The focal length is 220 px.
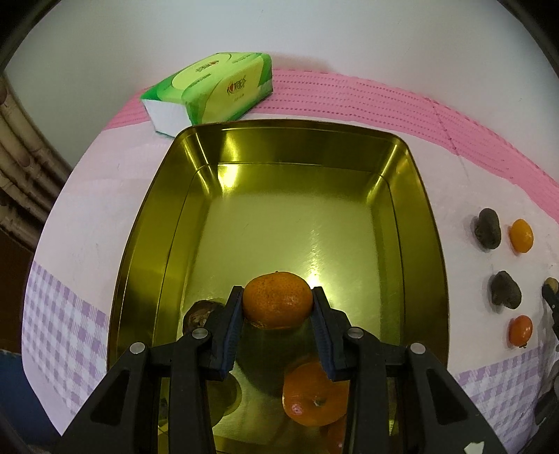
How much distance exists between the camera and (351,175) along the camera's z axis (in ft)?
0.567

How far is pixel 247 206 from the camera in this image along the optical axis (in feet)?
0.538

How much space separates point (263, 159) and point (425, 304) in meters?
0.163

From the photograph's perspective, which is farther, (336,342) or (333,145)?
(333,145)

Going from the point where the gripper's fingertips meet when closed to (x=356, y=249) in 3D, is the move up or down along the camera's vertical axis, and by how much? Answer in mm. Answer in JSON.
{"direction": "up", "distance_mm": 26}

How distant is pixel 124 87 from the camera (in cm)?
30.4

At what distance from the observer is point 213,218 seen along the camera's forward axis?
0.161 meters

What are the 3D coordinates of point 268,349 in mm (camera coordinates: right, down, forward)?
(-6, 70, 122)

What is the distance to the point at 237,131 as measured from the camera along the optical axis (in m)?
0.149

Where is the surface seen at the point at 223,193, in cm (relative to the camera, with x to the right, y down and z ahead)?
(-4.4, -3.6, 17.0)

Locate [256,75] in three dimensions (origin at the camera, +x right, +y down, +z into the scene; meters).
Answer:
(-0.025, -0.185, 0.196)

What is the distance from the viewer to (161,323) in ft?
0.416

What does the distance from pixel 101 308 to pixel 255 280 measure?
0.484 ft

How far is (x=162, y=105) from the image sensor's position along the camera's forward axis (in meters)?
0.165

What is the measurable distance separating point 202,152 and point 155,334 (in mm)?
148

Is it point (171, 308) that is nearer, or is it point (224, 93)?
point (171, 308)

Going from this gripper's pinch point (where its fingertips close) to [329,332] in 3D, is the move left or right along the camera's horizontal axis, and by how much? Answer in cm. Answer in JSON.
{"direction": "right", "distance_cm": 2.1}

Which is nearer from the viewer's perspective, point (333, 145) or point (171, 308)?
point (171, 308)

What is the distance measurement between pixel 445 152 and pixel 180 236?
0.993 ft

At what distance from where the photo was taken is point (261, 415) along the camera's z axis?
10.2cm

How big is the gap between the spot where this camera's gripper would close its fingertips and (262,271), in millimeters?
20

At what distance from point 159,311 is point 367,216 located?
170 millimetres

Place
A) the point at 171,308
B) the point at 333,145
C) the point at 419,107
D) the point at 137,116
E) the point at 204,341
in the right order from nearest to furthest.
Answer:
the point at 204,341 → the point at 171,308 → the point at 333,145 → the point at 419,107 → the point at 137,116

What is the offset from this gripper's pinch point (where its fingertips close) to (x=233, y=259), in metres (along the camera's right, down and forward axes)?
(-0.030, -0.019, 0.017)

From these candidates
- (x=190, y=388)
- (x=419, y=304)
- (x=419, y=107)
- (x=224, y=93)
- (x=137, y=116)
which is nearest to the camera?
(x=190, y=388)

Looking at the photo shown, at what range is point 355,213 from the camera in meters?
0.158

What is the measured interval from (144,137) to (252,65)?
16.5cm
